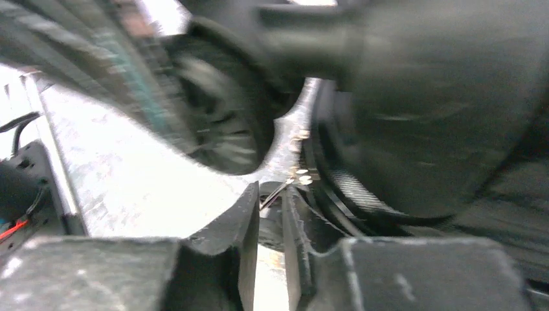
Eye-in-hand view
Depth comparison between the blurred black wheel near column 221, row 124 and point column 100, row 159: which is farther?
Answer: point column 100, row 159
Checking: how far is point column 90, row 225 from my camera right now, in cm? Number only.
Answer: 30.1
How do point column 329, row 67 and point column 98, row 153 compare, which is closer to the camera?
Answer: point column 329, row 67
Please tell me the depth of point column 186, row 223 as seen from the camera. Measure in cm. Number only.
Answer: 27.6
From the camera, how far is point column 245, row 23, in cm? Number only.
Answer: 7.2
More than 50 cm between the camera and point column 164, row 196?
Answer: No.
